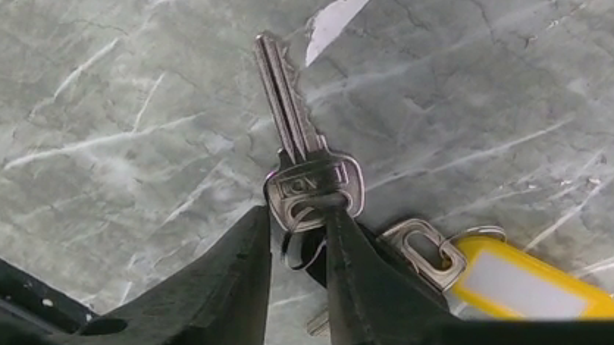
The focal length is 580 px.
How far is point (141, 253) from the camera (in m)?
0.162
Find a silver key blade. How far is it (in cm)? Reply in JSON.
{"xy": [300, 138], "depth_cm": 14.0}
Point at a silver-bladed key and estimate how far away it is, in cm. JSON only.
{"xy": [313, 173], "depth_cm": 14.0}
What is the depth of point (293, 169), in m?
0.142
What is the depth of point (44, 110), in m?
0.140
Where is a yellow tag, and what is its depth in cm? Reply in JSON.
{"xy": [513, 285], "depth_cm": 15.3}
